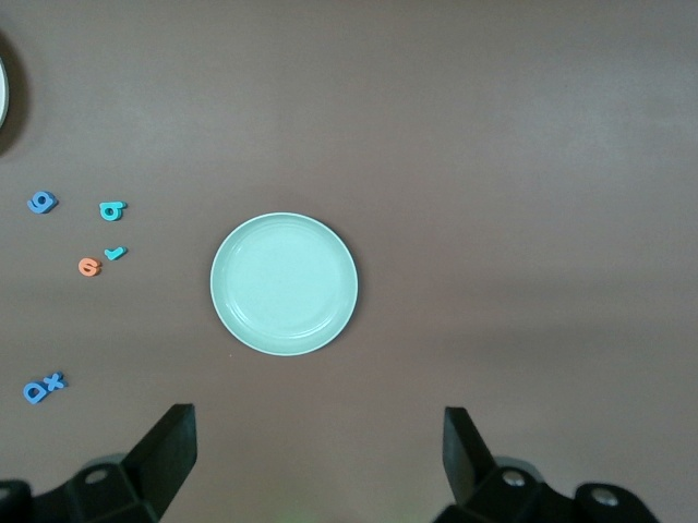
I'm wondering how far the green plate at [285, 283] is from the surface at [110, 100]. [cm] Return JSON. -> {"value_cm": 33.3}
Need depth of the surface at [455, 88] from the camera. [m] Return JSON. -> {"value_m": 0.546}
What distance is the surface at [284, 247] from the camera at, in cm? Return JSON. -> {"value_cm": 58.1}
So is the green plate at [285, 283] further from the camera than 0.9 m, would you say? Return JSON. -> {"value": false}
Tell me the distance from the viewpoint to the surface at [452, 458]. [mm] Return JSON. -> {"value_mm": 138}
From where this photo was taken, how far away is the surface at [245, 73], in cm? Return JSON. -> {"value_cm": 54.4}
